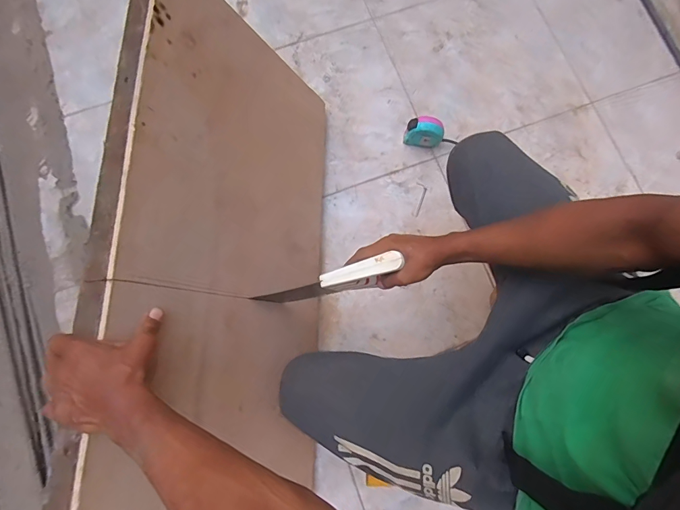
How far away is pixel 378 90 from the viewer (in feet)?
2.98

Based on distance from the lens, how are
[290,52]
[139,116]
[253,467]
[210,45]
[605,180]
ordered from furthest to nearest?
[290,52] > [605,180] > [210,45] > [139,116] > [253,467]

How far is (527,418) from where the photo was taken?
1.446 feet

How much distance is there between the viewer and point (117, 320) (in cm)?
44.2

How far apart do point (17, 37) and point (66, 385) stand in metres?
1.05

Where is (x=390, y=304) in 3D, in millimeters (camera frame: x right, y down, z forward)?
(109, 103, 792)

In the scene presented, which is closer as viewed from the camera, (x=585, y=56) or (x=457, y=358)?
(x=457, y=358)

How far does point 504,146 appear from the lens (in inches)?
22.67

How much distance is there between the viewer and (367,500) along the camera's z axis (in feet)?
2.34

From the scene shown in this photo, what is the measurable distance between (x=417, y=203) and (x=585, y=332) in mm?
458

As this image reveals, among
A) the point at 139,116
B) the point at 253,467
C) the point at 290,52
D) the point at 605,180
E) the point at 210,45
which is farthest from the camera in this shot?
the point at 290,52

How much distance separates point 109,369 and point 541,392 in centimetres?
47.2

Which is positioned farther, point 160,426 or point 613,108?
point 613,108

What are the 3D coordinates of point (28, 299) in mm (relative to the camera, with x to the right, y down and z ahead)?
(-632, 92, 860)

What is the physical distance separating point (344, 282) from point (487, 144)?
1.011ft

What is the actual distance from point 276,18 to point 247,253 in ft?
2.31

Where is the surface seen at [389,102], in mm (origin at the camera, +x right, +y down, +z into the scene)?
(121, -361, 901)

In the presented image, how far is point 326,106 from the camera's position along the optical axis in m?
0.90

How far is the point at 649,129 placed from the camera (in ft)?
2.70

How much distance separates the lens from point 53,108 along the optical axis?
977 millimetres

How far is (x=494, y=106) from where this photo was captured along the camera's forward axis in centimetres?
86.7

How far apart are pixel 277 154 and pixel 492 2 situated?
704 mm
